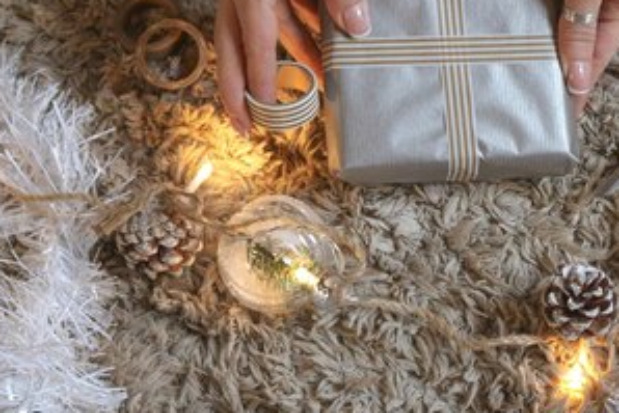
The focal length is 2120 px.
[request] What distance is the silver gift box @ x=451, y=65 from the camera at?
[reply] 119.5 centimeters
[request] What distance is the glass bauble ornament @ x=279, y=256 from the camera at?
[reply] 119.7 centimeters
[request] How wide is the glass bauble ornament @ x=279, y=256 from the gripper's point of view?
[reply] 7.3 centimeters
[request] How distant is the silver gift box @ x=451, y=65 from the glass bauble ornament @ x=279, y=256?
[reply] 14.6 centimeters
